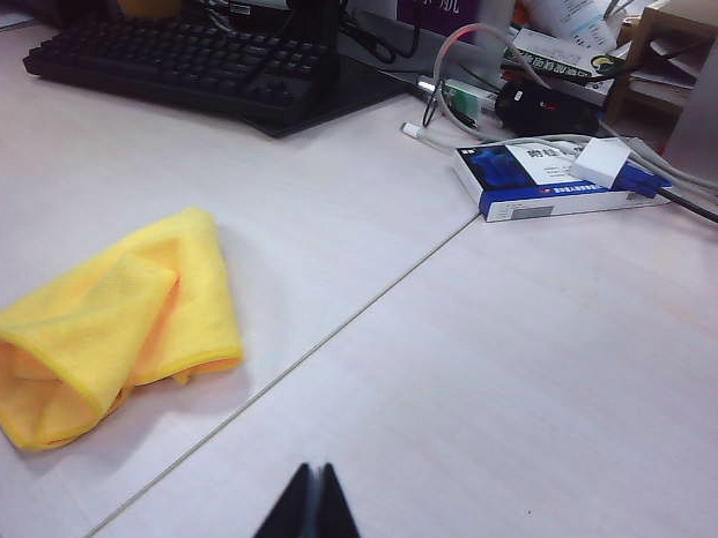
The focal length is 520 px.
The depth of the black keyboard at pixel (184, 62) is 61 cm.
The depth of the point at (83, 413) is 29 cm.
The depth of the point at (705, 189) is 49 cm.
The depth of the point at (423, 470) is 30 cm.
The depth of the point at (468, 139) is 59 cm.
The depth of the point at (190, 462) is 29 cm.
